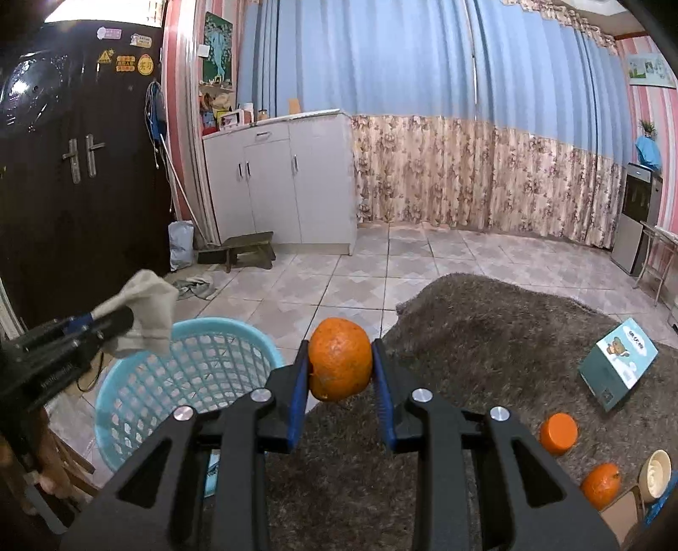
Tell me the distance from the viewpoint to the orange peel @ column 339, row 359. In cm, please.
9.9 centimeters
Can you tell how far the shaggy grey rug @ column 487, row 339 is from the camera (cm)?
25.4 centimeters
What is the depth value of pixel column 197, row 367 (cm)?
34.1 centimeters
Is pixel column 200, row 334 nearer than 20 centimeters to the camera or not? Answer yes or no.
no
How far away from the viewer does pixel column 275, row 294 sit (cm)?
134.7 centimeters
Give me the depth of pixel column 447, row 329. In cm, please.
27.1 centimeters
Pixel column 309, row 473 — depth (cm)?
15.4 centimeters
